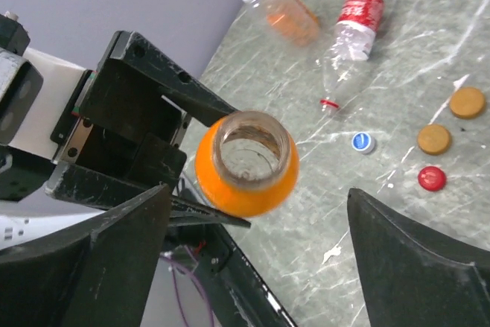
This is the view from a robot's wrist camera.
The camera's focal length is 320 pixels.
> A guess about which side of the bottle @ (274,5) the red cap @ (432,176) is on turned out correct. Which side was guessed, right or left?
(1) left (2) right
2
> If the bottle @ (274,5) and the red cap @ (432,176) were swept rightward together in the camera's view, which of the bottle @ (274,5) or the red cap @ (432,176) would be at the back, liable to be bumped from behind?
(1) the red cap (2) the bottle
2
